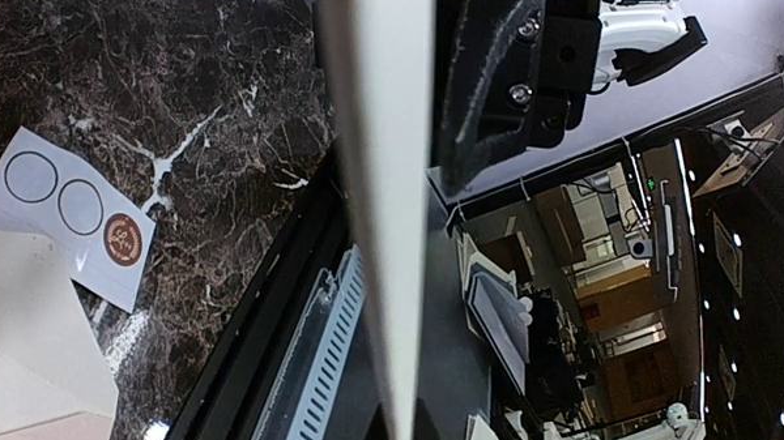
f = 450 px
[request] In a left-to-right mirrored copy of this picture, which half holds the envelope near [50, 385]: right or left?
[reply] right
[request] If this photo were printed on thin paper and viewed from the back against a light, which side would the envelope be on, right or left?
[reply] right
